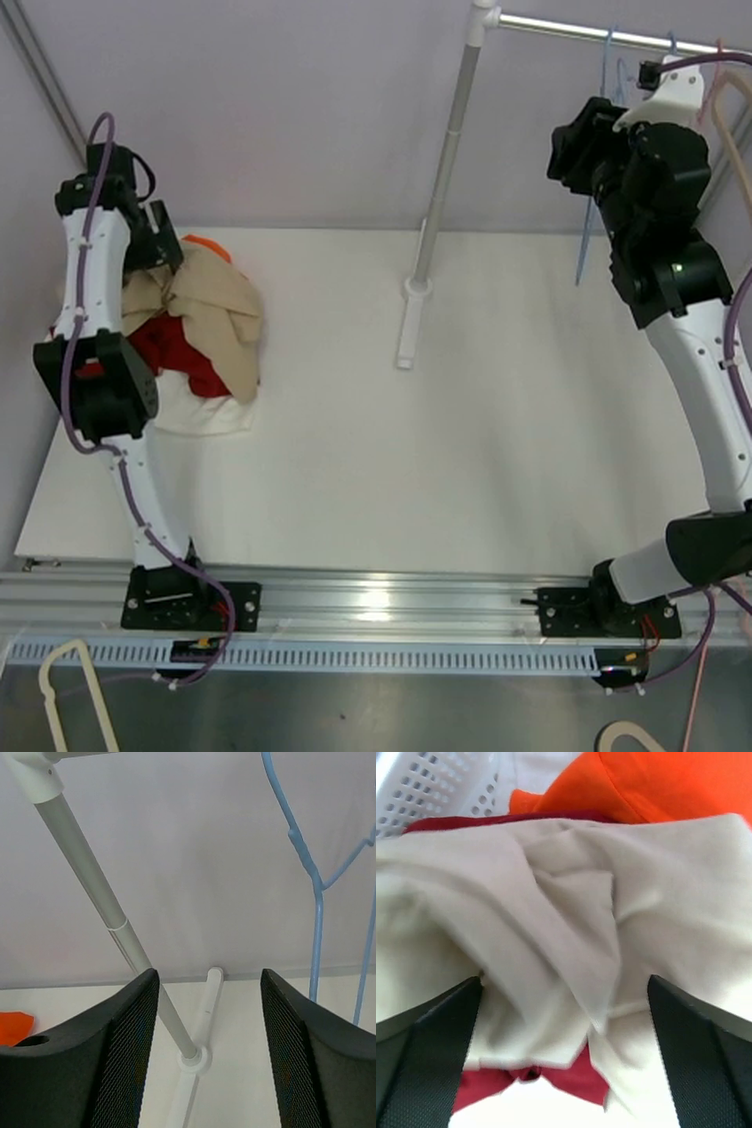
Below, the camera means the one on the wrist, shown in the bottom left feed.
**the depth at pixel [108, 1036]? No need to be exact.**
8 cm

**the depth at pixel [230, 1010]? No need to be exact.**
66 cm

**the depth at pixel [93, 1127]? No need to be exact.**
8 cm

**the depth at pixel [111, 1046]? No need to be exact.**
8 cm

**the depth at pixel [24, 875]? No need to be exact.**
59 cm

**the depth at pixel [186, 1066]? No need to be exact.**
60 cm

